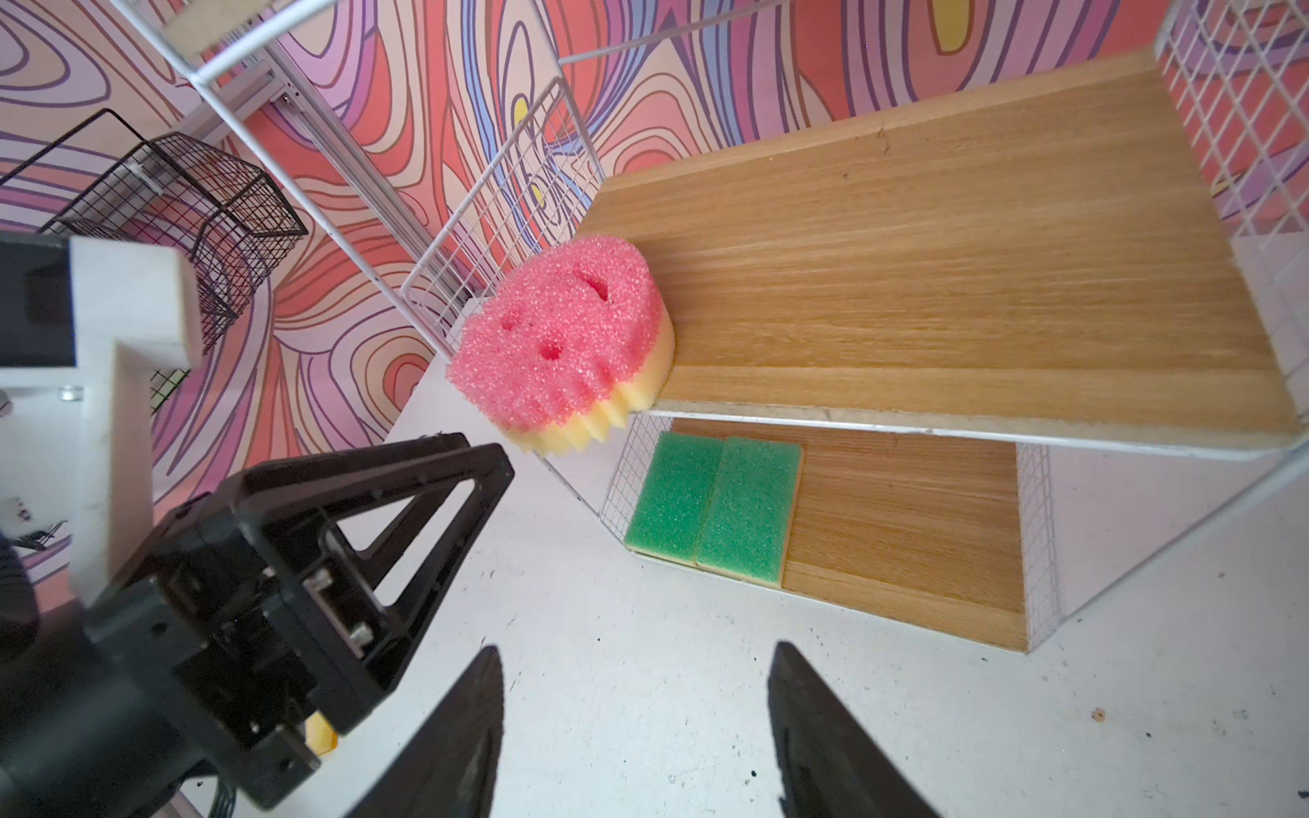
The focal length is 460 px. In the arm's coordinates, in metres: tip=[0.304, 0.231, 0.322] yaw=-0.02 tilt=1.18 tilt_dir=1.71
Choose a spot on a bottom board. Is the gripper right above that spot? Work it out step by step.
Bottom board: pixel (907, 538)
Spot straight below the gripper: (703, 712)
Error right in the image: about 0.115 m
Error up in the image: about 0.131 m
Image right, in the arm's axes = (cos(yaw), sin(yaw)) = (cos(-0.02), sin(-0.02)) = (1.000, -0.020)
Image up, in the arm's axes = (-sin(yaw), cos(yaw)) = (0.020, 1.000)
Move = error right * image right + error up * image up = 0.115 * (1.000, -0.020) + 0.131 * (0.020, 1.000) = (0.118, 0.129) m
Target = tip + move = (0.304, 0.231) + (0.118, 0.129) = (0.422, 0.360) m
Length of the move = sqrt(0.118^2 + 0.129^2) = 0.175 m
Lined up (within 0.02 m)? 0.175 >= 0.02, so no
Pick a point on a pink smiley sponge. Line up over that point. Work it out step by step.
Pink smiley sponge: pixel (561, 362)
Spot straight below the gripper: (703, 712)
Error right in the image: about -0.043 m
Error up in the image: about 0.117 m
Image right, in the arm's axes = (cos(yaw), sin(yaw)) = (cos(-0.02), sin(-0.02)) = (1.000, -0.020)
Image up, in the arm's axes = (-sin(yaw), cos(yaw)) = (0.020, 1.000)
Move = error right * image right + error up * image up = -0.043 * (1.000, -0.020) + 0.117 * (0.020, 1.000) = (-0.041, 0.118) m
Target = tip + move = (0.304, 0.231) + (-0.041, 0.118) = (0.263, 0.349) m
Length of the move = sqrt((-0.041)^2 + 0.118^2) = 0.125 m
Already lined up (within 0.02 m)? 0.125 >= 0.02, so no
